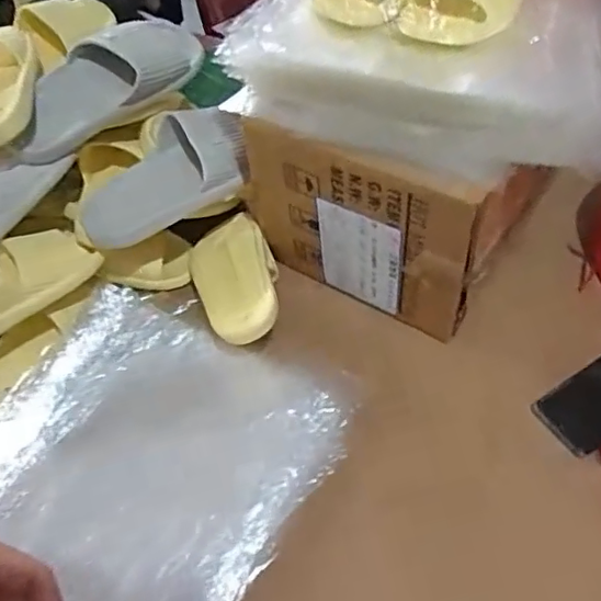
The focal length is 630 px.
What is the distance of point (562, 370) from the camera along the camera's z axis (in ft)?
2.38

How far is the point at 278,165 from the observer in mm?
687

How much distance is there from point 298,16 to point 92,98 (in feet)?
0.90

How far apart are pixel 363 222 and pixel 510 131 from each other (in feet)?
0.60

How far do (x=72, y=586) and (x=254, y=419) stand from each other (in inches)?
9.51

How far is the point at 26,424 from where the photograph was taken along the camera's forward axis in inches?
27.81

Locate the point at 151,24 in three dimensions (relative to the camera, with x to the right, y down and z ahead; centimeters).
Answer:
(-18.9, -35.0, 79.5)

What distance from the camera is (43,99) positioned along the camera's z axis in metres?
0.74

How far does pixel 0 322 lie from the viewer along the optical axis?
2.291ft

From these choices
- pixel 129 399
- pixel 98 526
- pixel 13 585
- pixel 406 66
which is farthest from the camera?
pixel 129 399

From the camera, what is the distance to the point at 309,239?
2.484 feet

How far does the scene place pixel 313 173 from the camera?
0.66 m

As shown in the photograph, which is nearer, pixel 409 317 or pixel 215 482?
pixel 215 482

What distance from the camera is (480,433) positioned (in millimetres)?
746

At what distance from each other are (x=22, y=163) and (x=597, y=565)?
2.541 feet

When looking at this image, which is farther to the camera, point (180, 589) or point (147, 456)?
point (147, 456)

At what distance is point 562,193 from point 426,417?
385 mm

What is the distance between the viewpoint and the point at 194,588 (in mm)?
603

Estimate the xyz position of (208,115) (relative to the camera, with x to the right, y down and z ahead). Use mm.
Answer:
(-114, -230, 777)

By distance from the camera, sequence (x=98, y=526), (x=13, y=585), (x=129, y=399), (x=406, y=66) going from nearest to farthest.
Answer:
(x=13, y=585), (x=406, y=66), (x=98, y=526), (x=129, y=399)

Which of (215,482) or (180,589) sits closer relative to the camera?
(180,589)

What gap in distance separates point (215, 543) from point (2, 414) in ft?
0.95

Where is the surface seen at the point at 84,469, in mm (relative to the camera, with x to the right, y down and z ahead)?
(-237, 186, 687)
